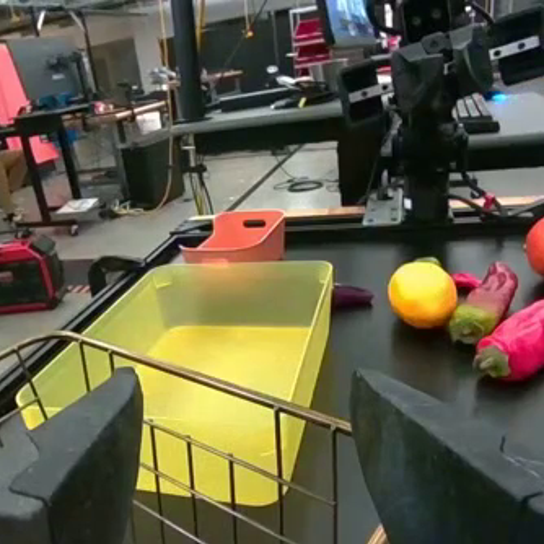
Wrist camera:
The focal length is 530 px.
gripper pushed 5 inches where it points... still short of the bell pepper located at (538, 333)? Answer: Yes
Determine the left-right offset of the bell pepper located at (538, 333) from the fingertips. Answer in a sentence. Answer: That's 9.6 inches right.
Along the approach vector, what's the offset from the TCP to the yellow fruit? Tell me briefly. Answer: 13.4 inches from the fingertips.
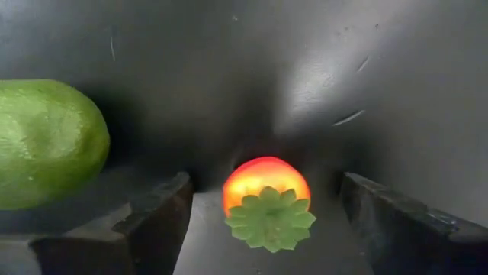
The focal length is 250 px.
Determine the left-right offset of the lime from the fingertips. Answer in a sentence. Answer: That's 2.7 inches left.
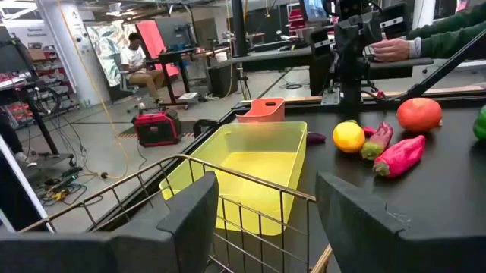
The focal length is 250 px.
Determine the left-right offset of the bell pepper located at (402, 155) from the fingertips. Answer in a sentence. Answer: That's 9.6 inches right.
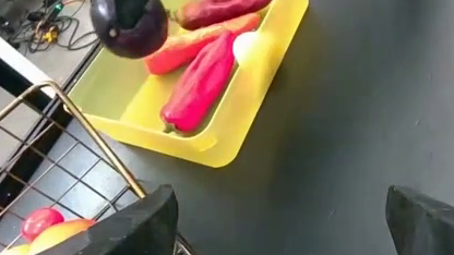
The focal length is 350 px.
Determine the left-right offset of the red fruit located at (46, 217) from the fingertips. Answer in a sentence. Answer: That's 7.5 inches left.
